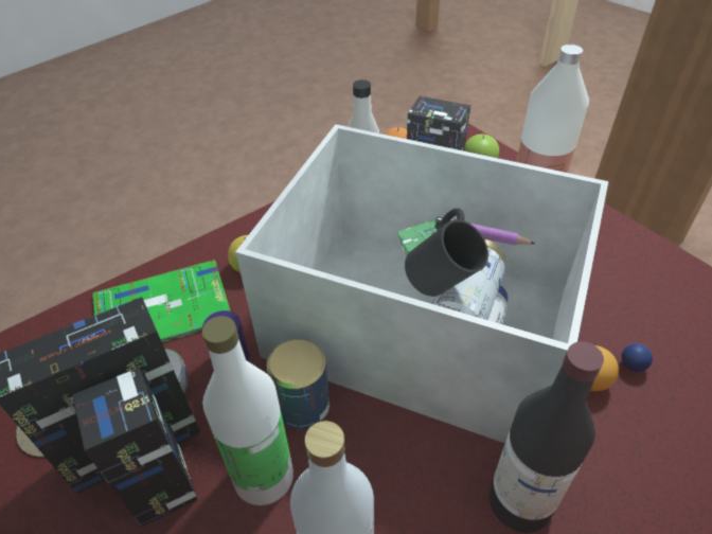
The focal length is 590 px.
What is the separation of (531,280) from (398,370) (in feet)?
1.072

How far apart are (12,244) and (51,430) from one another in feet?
6.262

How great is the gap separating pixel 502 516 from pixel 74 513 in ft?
1.698

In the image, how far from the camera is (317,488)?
19.17 inches

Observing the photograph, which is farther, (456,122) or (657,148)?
(657,148)

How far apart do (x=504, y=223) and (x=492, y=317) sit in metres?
0.158

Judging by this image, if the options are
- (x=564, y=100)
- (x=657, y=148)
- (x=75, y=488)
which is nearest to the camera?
(x=75, y=488)

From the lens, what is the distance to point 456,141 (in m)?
1.002

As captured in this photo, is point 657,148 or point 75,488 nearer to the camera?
point 75,488

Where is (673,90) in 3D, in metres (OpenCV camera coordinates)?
(1.008, -0.560, 1.879)

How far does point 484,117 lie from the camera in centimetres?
279.1

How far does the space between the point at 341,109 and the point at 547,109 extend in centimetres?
207.3

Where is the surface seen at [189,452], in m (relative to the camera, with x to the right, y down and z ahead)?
(-0.219, 0.244, 0.767)

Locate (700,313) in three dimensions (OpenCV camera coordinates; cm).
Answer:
(53.2, 7.1, 91.3)

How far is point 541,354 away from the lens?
62.3 centimetres

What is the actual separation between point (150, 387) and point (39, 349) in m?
0.127

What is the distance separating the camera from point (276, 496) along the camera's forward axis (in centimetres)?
71.4

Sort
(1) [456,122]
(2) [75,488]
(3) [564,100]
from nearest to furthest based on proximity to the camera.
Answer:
(2) [75,488] → (3) [564,100] → (1) [456,122]

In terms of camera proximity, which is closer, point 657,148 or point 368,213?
point 368,213

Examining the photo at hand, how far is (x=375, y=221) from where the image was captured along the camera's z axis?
3.289 feet

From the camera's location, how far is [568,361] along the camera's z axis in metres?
0.500

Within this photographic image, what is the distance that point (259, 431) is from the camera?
1.969 ft

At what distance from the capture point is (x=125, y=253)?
2.196 m
